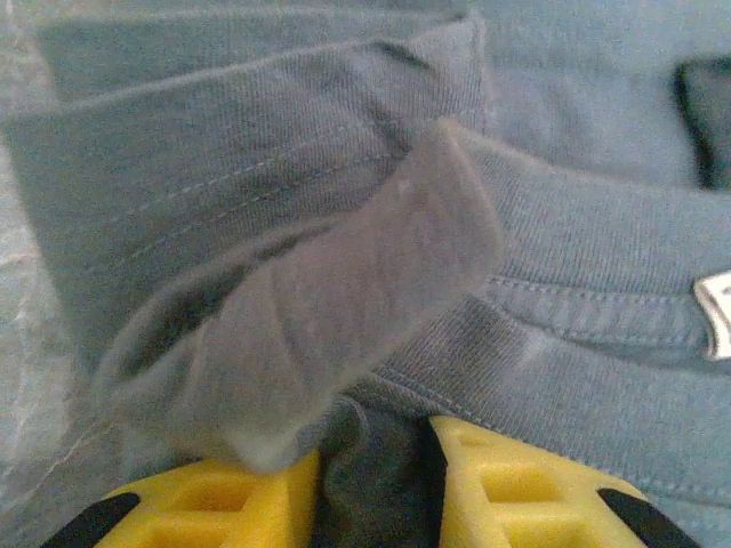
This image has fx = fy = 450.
In this image, the depth of pixel (217, 154) is roughly 4 inches.
In the depth comparison of pixel (45, 480) and pixel (460, 82), the closer one is pixel (45, 480).
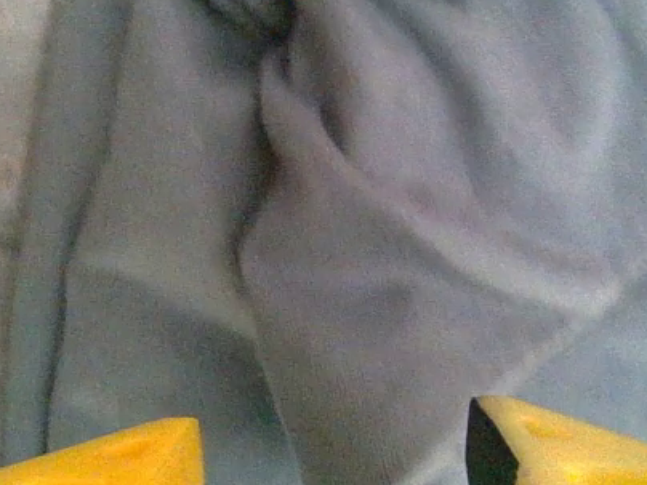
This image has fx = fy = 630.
In this image, the depth of pixel (486, 170) is roughly 5 inches.
In the depth comparison of pixel (247, 373) and pixel (580, 456), the closer one is pixel (580, 456).
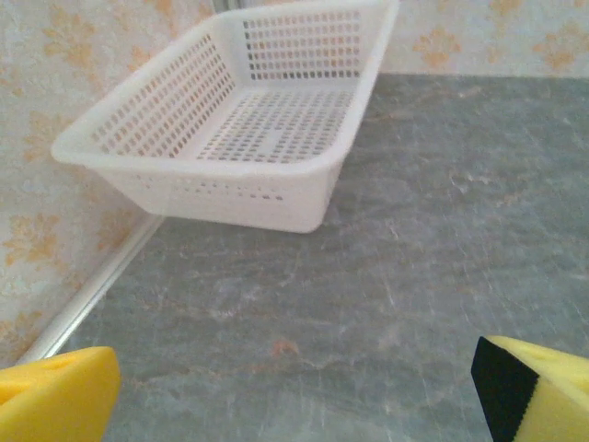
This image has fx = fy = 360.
In this image, the depth of pixel (109, 47) is roughly 15 inches.
In the depth comparison of pixel (103, 84) and pixel (201, 49), the closer one is pixel (103, 84).
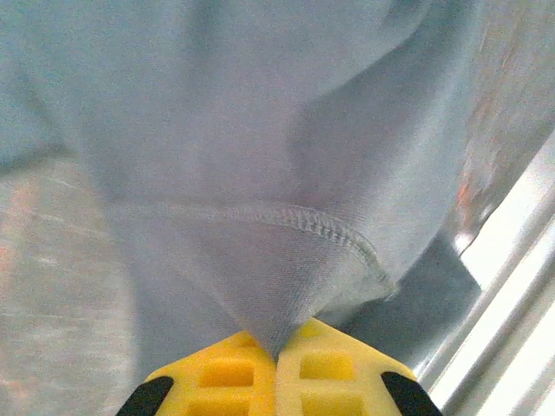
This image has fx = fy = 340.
In this image, the depth of pixel (91, 242) is roughly 7 inches.
